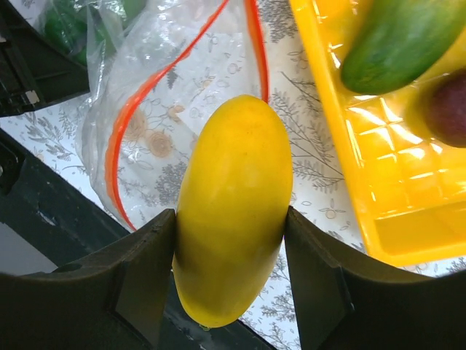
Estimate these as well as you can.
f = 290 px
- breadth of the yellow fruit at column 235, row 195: 2.0 in.
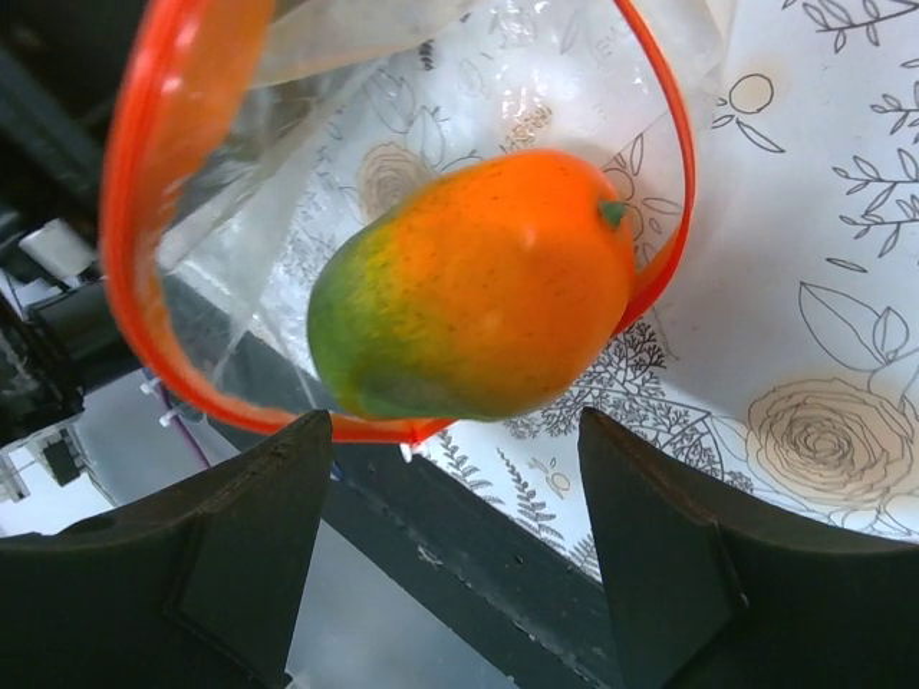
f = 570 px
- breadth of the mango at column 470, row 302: 2.3 in.
